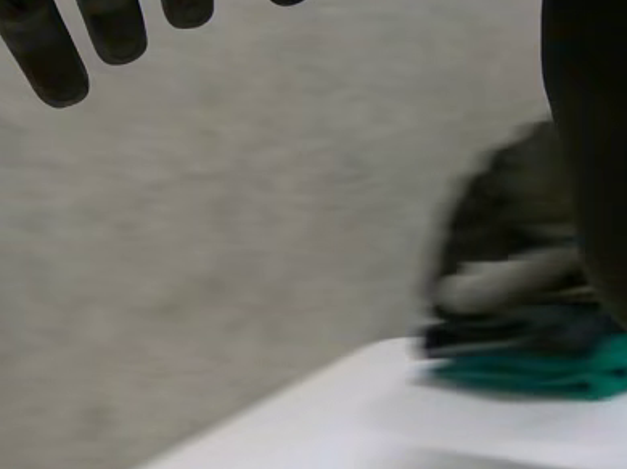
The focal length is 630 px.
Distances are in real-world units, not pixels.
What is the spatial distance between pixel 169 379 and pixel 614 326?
18.76 inches

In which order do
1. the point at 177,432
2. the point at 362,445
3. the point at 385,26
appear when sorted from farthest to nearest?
the point at 385,26
the point at 177,432
the point at 362,445

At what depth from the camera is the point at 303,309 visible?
0.879 m

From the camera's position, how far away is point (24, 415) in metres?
0.625

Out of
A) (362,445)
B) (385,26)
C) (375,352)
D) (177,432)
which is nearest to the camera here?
(362,445)

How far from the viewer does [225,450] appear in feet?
2.196

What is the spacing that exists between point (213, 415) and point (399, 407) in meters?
0.247

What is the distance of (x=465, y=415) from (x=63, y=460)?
40.7 cm

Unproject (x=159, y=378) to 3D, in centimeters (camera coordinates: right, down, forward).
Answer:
(-17.8, 16.6, 72.6)

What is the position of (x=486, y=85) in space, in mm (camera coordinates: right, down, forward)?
(342, -295, 1256)

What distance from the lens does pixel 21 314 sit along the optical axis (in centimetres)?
63.7

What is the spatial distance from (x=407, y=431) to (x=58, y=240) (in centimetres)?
41.0

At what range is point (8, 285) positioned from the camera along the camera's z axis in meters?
0.633

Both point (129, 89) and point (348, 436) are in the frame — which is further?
point (129, 89)

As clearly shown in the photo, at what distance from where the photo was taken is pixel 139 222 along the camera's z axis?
2.415ft

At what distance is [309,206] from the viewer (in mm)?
912

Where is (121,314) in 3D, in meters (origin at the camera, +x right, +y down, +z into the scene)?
(-0.216, 0.090, 0.706)

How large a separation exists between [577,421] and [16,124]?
1.989ft

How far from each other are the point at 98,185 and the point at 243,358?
0.280m

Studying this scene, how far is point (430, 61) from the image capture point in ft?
3.757

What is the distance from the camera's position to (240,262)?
821mm

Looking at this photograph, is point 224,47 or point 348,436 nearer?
point 348,436
